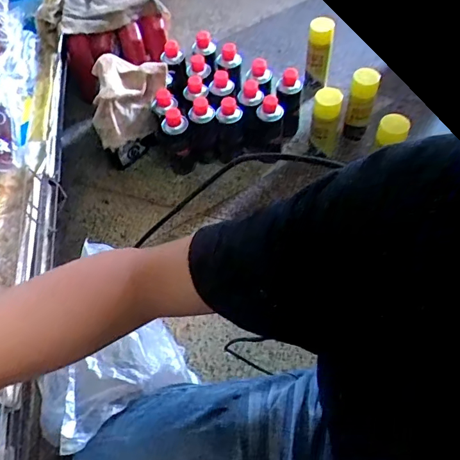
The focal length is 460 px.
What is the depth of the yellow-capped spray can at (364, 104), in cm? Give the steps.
Edge pixels: (370, 67), (349, 139)
Real span ≈ 19.3 cm
Span in the image = √((370 - 349)² + (139 - 67)²) = 75 px
Depth = focal length · real span / span in the image = 460 · 19.3 / 75 = 118.4 cm
